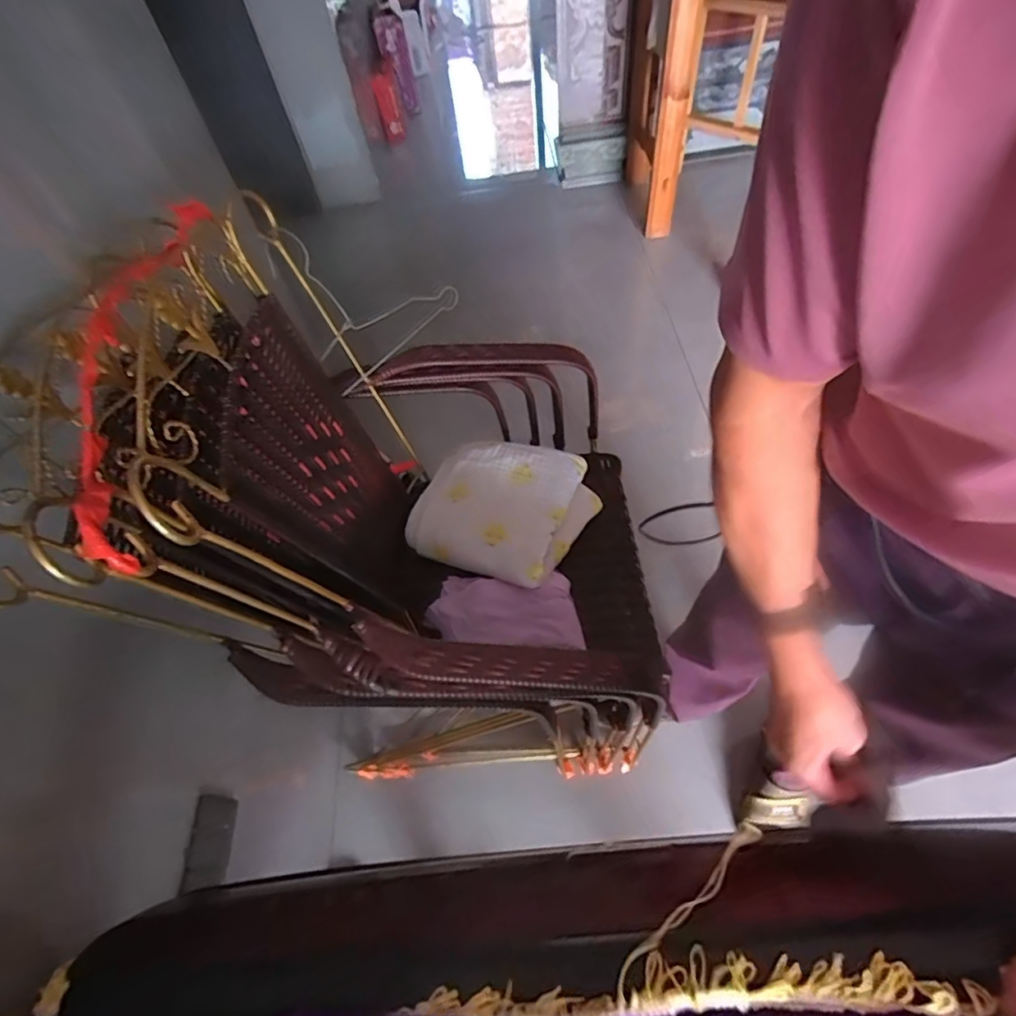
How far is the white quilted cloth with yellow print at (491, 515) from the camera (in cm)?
90.3
